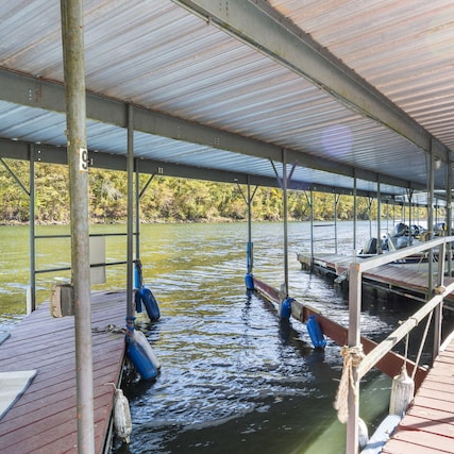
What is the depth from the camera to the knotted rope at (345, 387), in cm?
193.7
